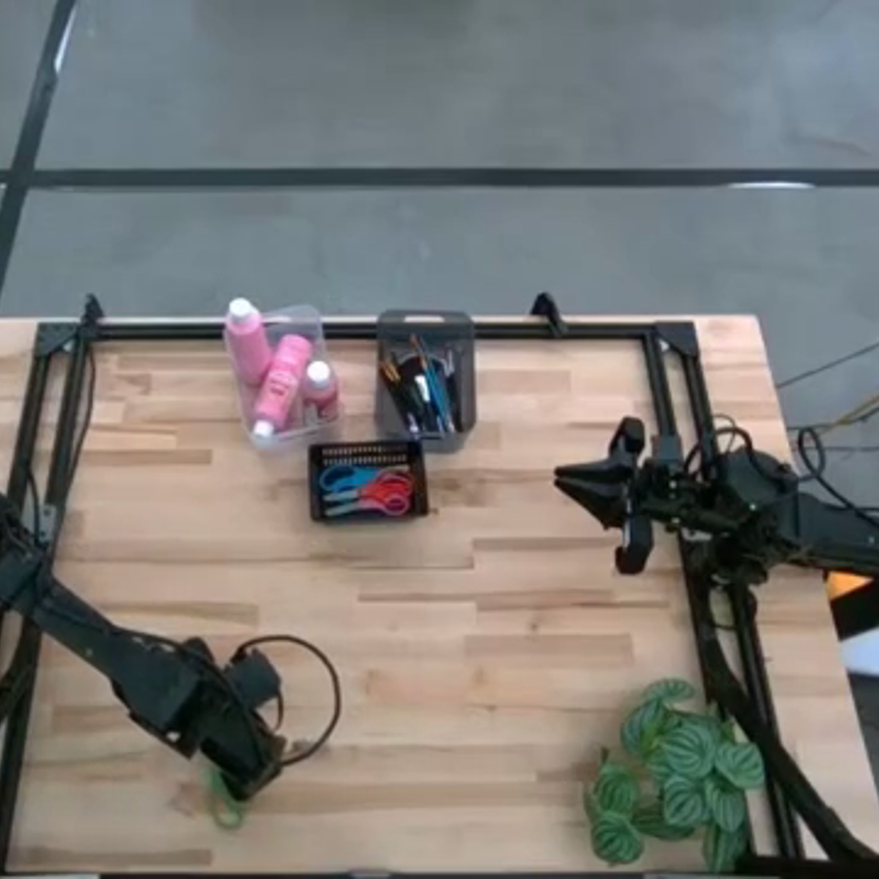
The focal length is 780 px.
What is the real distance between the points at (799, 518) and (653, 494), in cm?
16.4
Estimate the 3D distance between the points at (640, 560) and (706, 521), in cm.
10.0
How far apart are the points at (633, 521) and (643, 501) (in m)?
0.050
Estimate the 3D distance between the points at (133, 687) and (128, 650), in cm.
3.3
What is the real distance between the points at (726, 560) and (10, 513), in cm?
77.7
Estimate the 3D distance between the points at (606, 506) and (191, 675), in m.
0.484
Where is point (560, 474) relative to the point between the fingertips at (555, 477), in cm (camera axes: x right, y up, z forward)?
0.7, 0.3, 0.6
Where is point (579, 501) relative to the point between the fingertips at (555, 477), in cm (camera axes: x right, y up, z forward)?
2.6, -2.7, -0.7
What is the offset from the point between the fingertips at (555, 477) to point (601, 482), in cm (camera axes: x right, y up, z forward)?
5.6, -0.6, 1.1
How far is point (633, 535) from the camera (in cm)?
80.1
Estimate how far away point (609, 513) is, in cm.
86.6
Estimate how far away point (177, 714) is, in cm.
71.3
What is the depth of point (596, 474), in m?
0.887
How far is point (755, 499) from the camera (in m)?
0.775
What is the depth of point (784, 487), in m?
0.780
